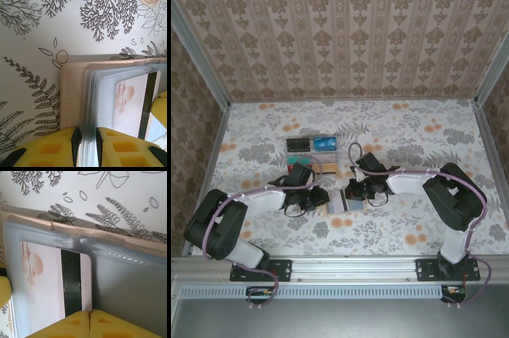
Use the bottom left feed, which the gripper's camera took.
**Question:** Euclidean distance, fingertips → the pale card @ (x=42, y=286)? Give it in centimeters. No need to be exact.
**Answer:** roughly 4 cm

